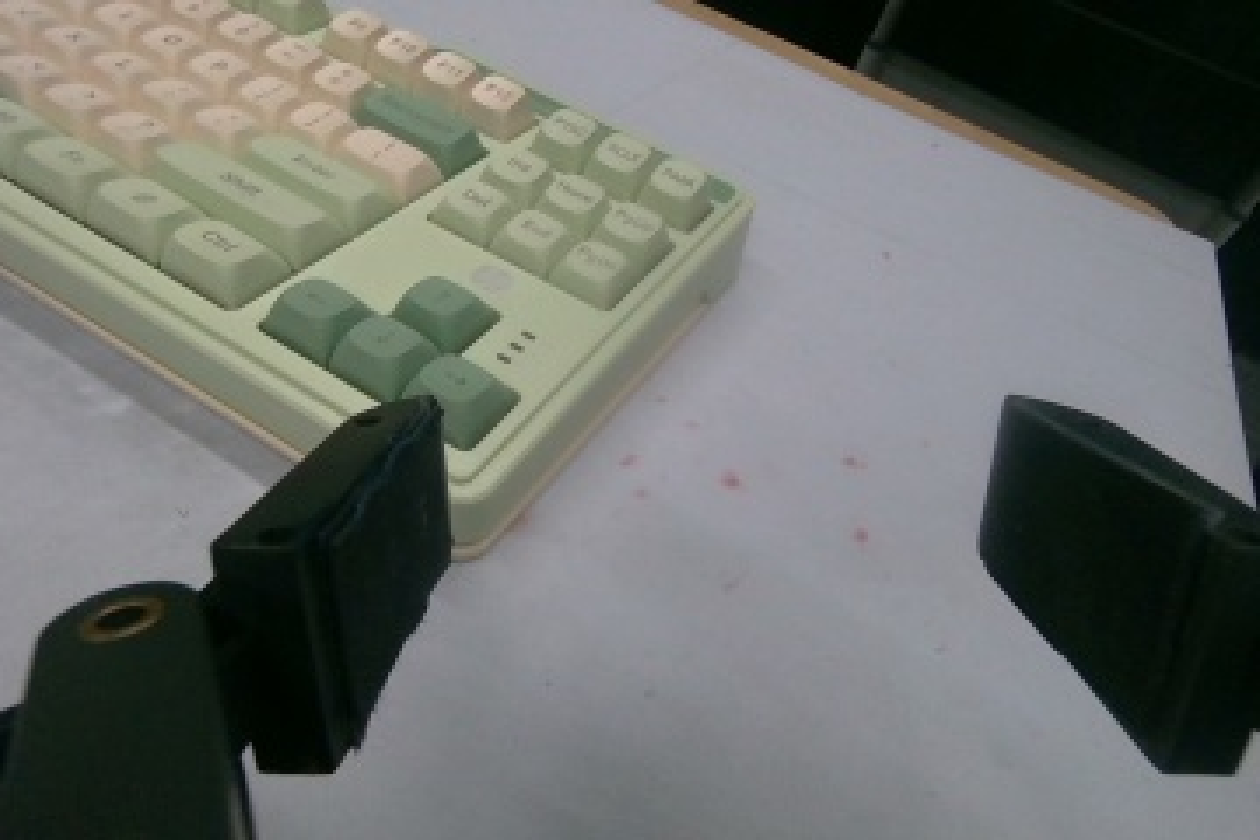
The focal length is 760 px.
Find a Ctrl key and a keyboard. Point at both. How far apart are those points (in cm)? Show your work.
Ctrl key: pixel (222, 264), depth ~ 16.7 cm
Keyboard: pixel (295, 194), depth ~ 19.5 cm
Offset in the image plane ~ 2.4 cm
Depth offset = 19.5 - 16.7 = 2.8 cm
Straight-line distance = sqrt(offset in the image plane**2 + depth offset**2) = sqrt(2.4**2 + 2.8**2) = 3.7 cm
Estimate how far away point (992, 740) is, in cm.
16.7
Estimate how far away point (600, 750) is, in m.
0.144
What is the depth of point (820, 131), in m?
0.379
